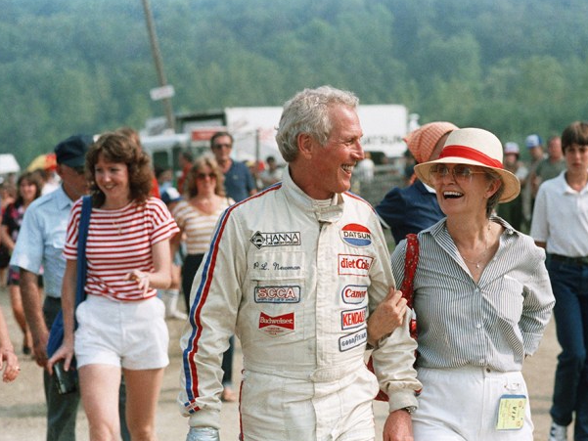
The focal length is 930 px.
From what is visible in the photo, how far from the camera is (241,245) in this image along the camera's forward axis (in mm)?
3448

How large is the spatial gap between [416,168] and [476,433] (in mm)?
1164

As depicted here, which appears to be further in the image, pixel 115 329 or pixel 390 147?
pixel 390 147

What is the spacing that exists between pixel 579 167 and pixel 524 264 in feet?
9.62

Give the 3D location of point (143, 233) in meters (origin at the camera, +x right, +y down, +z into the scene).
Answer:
(-0.80, 0.07, 5.00)

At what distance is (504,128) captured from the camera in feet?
243

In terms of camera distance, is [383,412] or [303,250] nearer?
[303,250]

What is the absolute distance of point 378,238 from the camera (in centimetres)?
363

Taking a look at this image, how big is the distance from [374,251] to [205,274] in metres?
0.65

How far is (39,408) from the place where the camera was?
8.16 metres

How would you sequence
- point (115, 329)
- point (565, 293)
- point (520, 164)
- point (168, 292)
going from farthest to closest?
point (520, 164)
point (168, 292)
point (565, 293)
point (115, 329)

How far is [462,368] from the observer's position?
3.66m

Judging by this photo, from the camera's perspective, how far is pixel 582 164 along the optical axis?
6.43 metres

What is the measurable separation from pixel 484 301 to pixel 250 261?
3.13 feet

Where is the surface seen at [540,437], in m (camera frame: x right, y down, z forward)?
(1.83, 1.61, 6.89)

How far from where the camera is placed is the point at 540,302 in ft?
12.5

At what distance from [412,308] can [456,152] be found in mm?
661

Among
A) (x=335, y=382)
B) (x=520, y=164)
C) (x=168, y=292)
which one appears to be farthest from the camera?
(x=520, y=164)

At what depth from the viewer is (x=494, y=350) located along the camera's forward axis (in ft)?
12.0

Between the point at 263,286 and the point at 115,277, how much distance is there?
5.70 feet

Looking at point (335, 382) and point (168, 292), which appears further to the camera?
point (168, 292)

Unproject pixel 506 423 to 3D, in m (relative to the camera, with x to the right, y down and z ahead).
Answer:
(0.82, 0.79, 3.61)

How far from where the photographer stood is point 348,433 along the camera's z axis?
3.42 m
